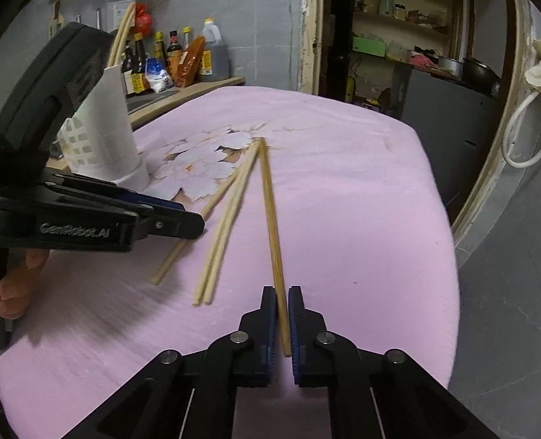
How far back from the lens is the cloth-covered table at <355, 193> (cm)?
I'd estimate 18.6 centimetres.
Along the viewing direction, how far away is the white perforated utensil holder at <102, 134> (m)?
0.153 metres or so.
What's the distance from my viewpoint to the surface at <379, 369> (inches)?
Around 2.3 inches.
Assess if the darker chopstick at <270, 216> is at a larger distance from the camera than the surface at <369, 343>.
Yes.
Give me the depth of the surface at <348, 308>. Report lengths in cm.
I'd estimate 11.5 centimetres.
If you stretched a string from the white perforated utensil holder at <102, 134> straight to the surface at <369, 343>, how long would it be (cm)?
25.3 centimetres or so.
